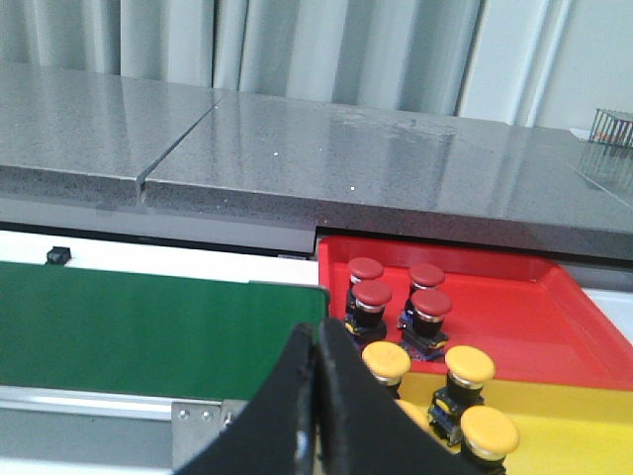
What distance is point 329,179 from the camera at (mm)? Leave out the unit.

676

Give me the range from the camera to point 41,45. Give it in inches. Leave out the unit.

44.6

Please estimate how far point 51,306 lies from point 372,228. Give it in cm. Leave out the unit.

37.0

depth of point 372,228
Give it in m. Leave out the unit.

0.624

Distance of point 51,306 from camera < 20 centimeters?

No

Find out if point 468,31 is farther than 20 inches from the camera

Yes

